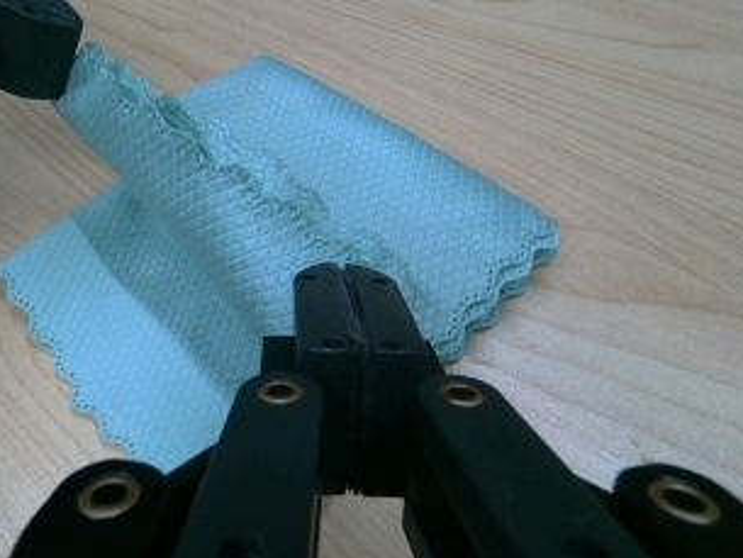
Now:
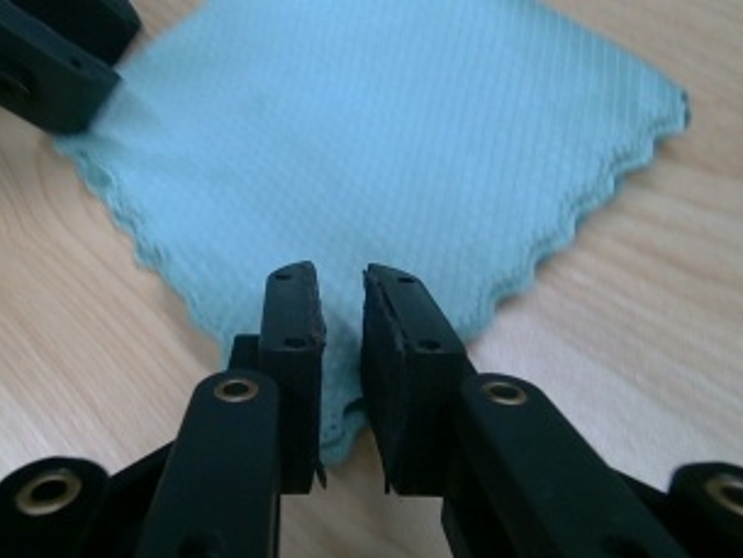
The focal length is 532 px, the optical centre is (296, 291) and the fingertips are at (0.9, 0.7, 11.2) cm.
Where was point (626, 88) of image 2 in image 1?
[510, 209]
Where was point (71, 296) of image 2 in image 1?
[16, 442]
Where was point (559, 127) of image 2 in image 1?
[452, 243]
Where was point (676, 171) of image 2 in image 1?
[547, 296]
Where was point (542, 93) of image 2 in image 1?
[438, 213]
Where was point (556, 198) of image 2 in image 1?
[451, 305]
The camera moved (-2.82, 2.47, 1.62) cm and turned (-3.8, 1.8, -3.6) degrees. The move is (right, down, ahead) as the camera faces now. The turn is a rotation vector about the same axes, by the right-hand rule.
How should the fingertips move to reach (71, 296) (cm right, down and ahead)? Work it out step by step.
Same point in image 1: (16, 442)
Lens distortion: small
Without the rotation = (16, 442) rotated by (3.8, -1.8, 3.6) degrees = (-9, 389)
Parallax in y = 389 - 296 = 93 px
Pixels from centre = 389 - 291 = 98 px
Depth = (focal length * move down - pixels from centre * move ahead) / parallax = (532 * 2.47 - 98 * 1.62) / 93 = (1314.04 - 158.76) / 93 = 1155.28 / 93 = 12.4 cm
Right of the camera = (x - centre x) * depth / focal length = (71 - 296) * 12.4 / 532 = -5.2 cm
Down from the camera = (y - centre y) * depth / focal length = (296 - 291) * 12.4 / 532 = 0.1 cm
Offset = (right, down, depth) - fingertips = (-5.2, 0.1, 12.4) - (0.9, 0.7, 11.2) = (-6.1, -0.6, 1.2) cm
Between the fingers? no
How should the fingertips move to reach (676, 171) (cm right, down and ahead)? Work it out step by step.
Same point in image 1: (547, 296)
Lens distortion: small
Without the rotation = (547, 296) rotated by (3.8, -1.8, 3.6) degrees = (527, 276)
Parallax in x = 527 - 676 = -149 px
Pixels from centre = 527 - 296 = 231 px
Depth = (focal length * move right - pixels from centre * move ahead) / parallax = (532 * (-2.82) - 231 * 1.62) / (-149) = (-1500.24 - 374.22) / (-149) = -1874.46 / (-149) = 12.6 cm
Right of the camera = (x - centre x) * depth / focal length = (676 - 296) * 12.6 / 532 = 9.0 cm
Down from the camera = (y - centre y) * depth / focal length = (171 - 291) * 12.6 / 532 = -2.8 cm
Offset = (right, down, depth) - fingertips = (9.0, -2.8, 12.6) - (0.9, 0.7, 11.2) = (8.1, -3.5, 1.4) cm
Between the fingers? no
